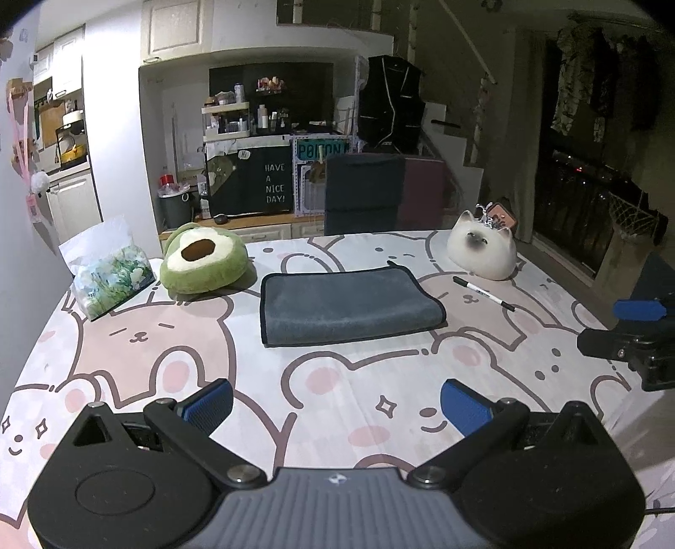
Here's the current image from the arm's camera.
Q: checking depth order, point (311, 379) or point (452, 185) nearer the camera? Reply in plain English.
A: Point (311, 379) is closest.
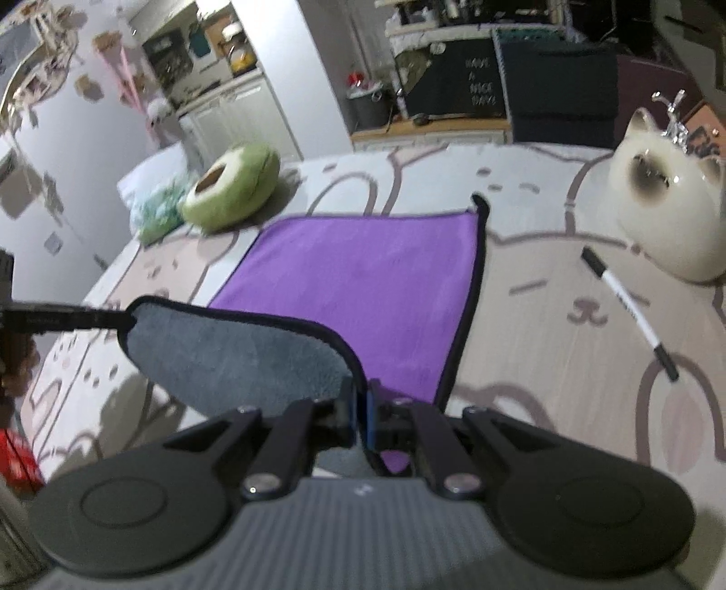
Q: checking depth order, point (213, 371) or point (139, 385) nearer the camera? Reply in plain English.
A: Point (213, 371) is closest.
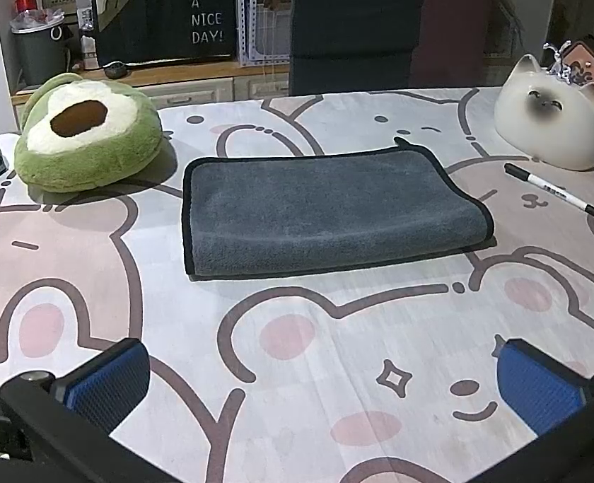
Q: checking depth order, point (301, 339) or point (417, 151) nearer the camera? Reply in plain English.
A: Point (301, 339) is closest.
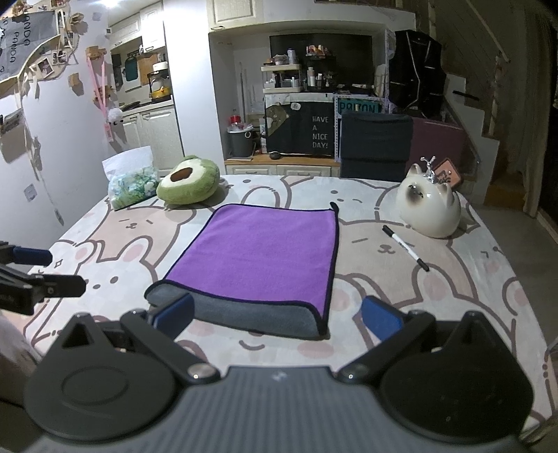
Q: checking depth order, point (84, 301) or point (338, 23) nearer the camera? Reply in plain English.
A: Point (84, 301) is closest.
